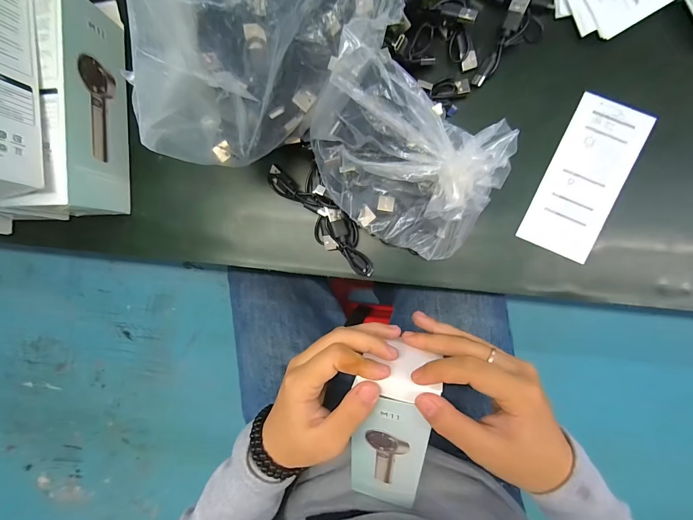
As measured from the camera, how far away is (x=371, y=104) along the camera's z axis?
18.8cm

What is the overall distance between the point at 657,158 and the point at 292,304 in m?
0.432

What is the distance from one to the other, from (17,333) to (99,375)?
0.319 meters

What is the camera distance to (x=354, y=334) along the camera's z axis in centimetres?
23.6

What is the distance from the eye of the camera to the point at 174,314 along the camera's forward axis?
1.100 metres

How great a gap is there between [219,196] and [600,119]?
1.096 ft

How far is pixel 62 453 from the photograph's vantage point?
1141mm

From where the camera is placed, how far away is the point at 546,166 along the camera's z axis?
0.254m

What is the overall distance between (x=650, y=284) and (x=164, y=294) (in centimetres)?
121.1

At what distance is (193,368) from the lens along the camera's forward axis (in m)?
1.111

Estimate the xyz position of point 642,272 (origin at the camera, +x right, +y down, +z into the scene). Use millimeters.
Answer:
(227, 9, 249)

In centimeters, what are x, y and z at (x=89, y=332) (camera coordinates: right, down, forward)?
(-88.5, 24.8, 111.6)

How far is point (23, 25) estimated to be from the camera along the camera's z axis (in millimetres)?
227

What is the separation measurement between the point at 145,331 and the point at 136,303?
0.332ft

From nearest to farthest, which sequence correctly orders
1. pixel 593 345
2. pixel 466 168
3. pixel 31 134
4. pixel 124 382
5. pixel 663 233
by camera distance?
1. pixel 466 168
2. pixel 31 134
3. pixel 663 233
4. pixel 124 382
5. pixel 593 345

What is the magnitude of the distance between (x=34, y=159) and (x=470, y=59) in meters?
0.324

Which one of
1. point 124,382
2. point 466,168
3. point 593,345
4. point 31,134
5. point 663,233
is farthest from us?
point 593,345

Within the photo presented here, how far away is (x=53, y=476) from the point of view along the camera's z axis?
1131 mm

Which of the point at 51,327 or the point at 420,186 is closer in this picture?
the point at 420,186

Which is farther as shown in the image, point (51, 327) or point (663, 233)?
point (51, 327)

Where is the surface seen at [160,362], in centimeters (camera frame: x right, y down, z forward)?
(-63.1, 34.9, 110.1)

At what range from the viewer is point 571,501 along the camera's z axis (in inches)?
8.08
